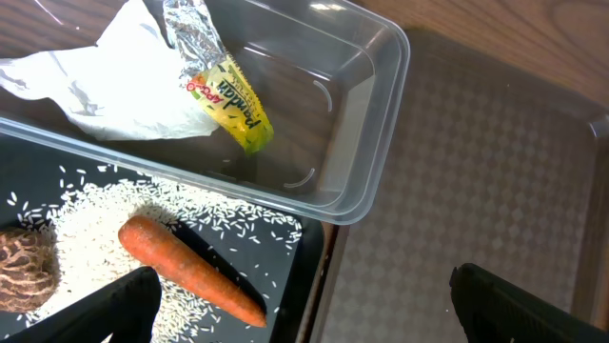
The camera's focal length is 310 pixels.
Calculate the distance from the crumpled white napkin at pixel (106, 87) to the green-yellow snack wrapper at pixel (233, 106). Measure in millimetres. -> 96 mm.
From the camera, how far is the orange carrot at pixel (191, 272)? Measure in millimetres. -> 228 mm.
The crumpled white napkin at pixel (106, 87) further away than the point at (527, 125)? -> No.
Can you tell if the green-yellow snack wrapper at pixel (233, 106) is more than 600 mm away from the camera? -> No.
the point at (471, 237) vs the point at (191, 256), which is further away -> The point at (471, 237).
